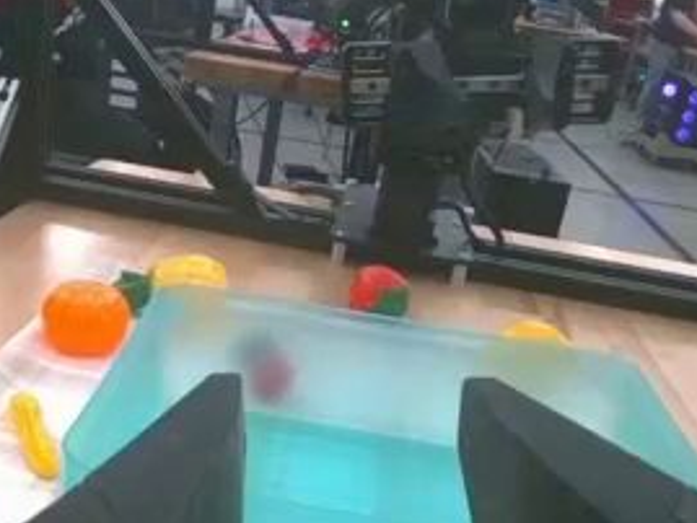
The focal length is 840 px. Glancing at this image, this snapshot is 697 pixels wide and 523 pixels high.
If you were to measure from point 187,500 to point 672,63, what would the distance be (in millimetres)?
5679

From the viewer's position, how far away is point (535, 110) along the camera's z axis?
0.573 meters

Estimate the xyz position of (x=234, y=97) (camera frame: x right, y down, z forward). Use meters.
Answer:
(-0.285, -0.405, 2.076)

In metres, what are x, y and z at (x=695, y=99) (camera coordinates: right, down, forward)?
(2.076, -0.970, 5.335)

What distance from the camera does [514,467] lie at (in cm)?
8.8

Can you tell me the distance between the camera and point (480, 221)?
833mm

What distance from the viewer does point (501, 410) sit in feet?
0.310

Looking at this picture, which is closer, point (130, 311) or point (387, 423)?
point (387, 423)

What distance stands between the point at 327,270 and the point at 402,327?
267 mm

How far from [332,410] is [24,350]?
0.182m

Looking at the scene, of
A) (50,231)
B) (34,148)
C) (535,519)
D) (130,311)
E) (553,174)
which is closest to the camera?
(535,519)

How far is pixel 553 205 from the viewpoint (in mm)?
2718

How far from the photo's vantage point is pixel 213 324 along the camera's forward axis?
460 mm

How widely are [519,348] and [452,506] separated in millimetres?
96

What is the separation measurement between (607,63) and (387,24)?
0.539ft

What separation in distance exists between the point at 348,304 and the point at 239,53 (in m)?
1.575

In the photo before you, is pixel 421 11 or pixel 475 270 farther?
pixel 475 270

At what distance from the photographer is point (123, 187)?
0.795m

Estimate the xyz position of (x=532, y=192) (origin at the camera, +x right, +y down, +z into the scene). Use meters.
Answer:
(0.562, -0.210, 2.687)

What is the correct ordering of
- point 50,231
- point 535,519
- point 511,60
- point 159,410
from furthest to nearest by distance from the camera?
point 50,231, point 511,60, point 159,410, point 535,519

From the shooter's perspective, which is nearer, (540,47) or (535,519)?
(535,519)

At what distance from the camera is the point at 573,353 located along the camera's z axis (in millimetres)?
466

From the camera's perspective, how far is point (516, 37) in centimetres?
58.9
